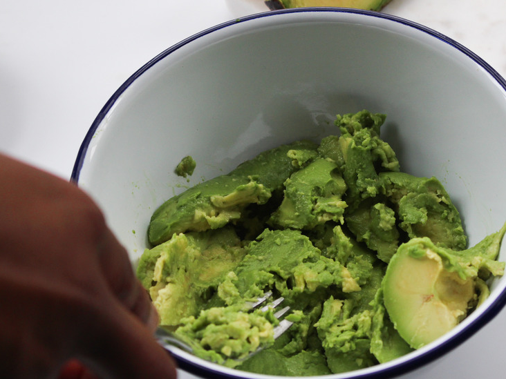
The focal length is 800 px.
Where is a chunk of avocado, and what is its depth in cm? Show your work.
Pixel: (225, 195)
Edge pixels: (148, 236), (316, 146)
Apparent size = √((316 − 148)² + (236 − 146)²) = 191 px
True size ≈ 8.2 cm
Distance from the camera = focal length × true size ÷ apparent size = 800 × 8.2 ÷ 191 = 34.3 cm
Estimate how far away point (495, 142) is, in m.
0.317
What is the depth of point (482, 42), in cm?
44.4
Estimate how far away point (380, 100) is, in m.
0.366
